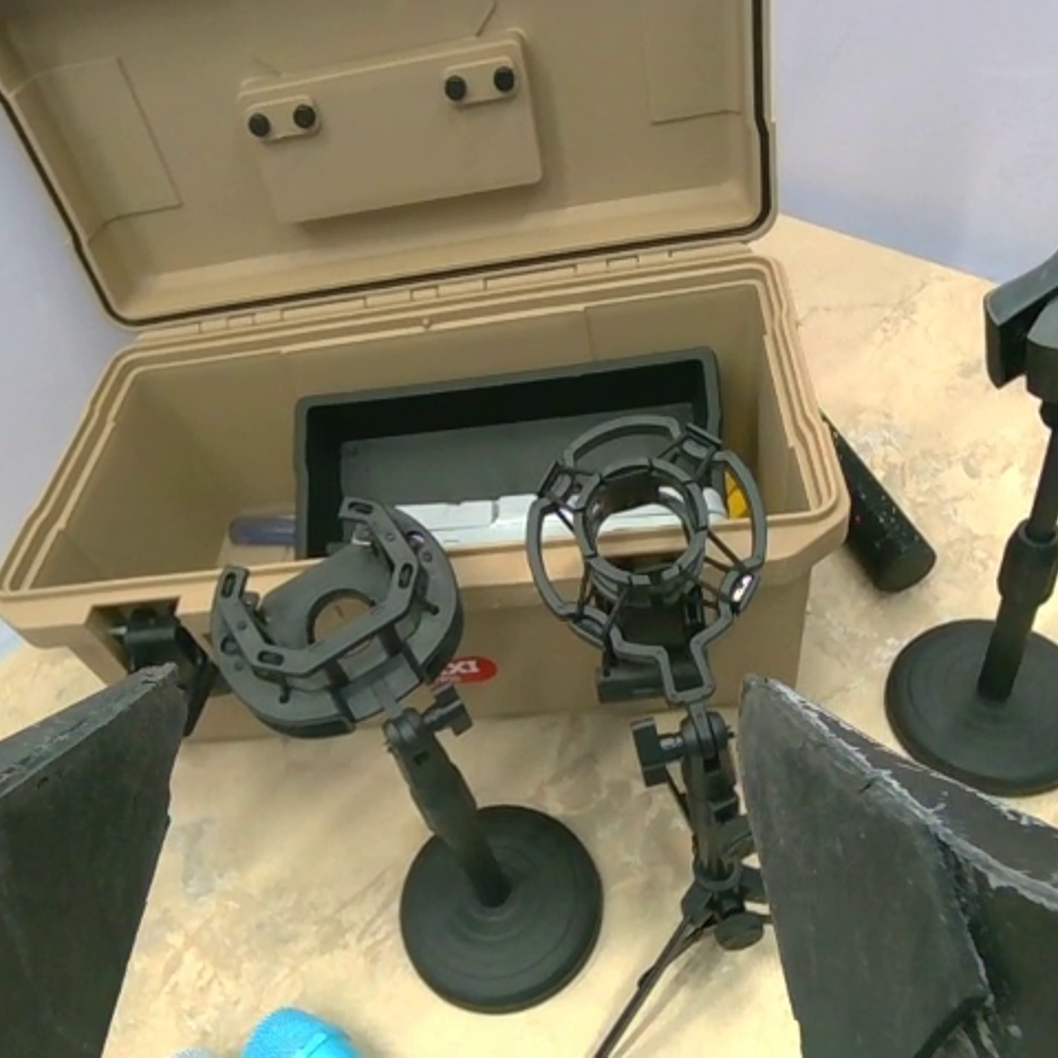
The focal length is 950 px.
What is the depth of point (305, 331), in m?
0.62
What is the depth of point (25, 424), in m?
0.68
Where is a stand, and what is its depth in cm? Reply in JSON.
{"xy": [501, 893], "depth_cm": 49.3}
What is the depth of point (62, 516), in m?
0.55
